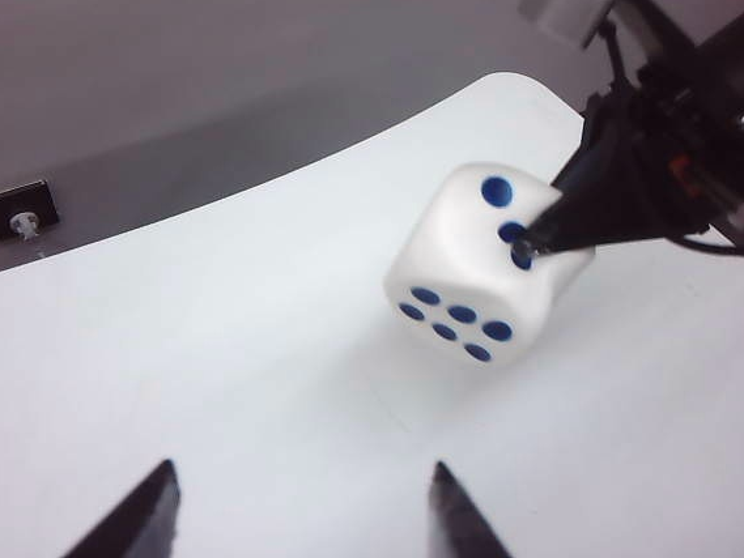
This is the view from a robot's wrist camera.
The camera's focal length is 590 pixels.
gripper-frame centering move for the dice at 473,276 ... 6.0 cm right, then 6.5 cm down.
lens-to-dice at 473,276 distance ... 27.2 cm.
